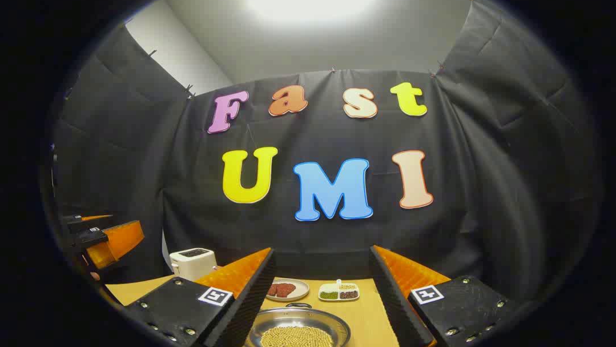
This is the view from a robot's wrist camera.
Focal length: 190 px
Input: Along the viewing direction, how far away is the point at (204, 179), in cm? Answer in a sentence.
Output: The distance from the camera to the point at (204, 179) is 92.1 centimeters.
Input: Measure the point at (228, 204) to the point at (426, 77), straight line. I need it in cm. Answer in a sentence.
Output: The actual distance between the point at (228, 204) and the point at (426, 77) is close to 155.1 centimeters.
Input: What's the depth to the point at (426, 77), in cm? Answer in a sentence.
Output: Relative to the camera, the point at (426, 77) sits at a depth of 91.7 centimeters.
